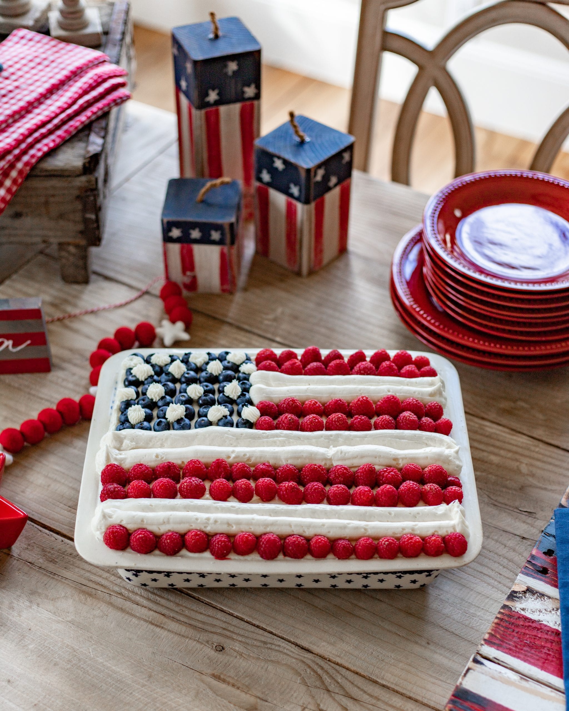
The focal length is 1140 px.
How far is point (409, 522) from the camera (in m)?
1.06
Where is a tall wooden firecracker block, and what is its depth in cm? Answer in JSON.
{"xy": [217, 99], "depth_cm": 134.1}
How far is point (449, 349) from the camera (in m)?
1.25
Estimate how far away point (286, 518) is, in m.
1.06
